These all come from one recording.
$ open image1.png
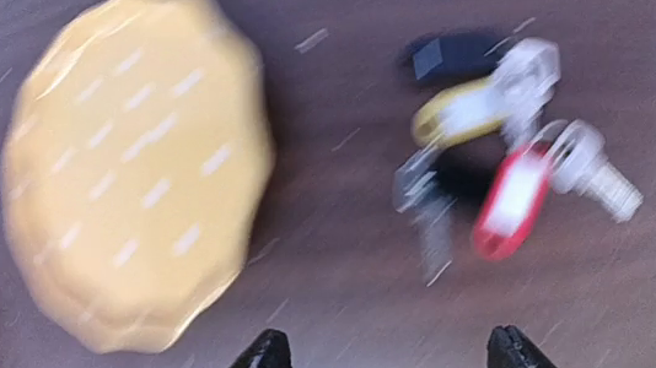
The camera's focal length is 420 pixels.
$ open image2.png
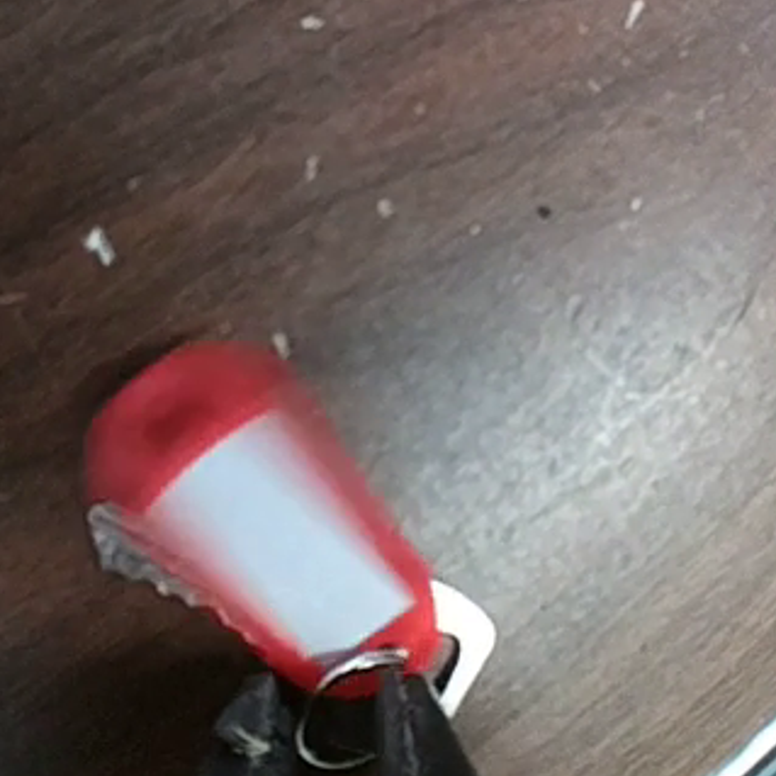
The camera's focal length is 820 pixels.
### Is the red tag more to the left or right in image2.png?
Left.

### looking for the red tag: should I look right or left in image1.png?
Right.

